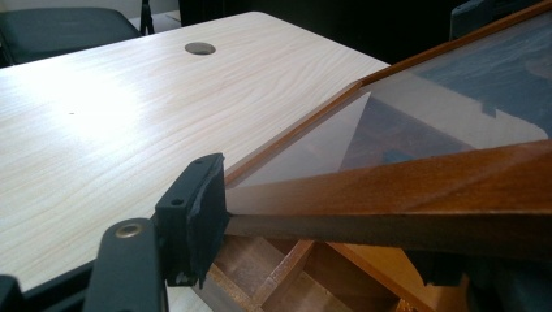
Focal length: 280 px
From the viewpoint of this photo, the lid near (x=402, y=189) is 6.6 centimeters away.
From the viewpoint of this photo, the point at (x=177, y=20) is 175.7 centimeters away.
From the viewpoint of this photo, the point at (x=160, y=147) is 28.8 centimeters away.
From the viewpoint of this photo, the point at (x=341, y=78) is 46.4 centimeters away.
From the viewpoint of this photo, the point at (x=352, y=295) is 19.6 centimeters away.
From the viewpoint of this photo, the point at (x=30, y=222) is 21.2 centimeters away.
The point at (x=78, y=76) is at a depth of 35.7 centimeters.
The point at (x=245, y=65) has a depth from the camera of 44.4 centimeters.
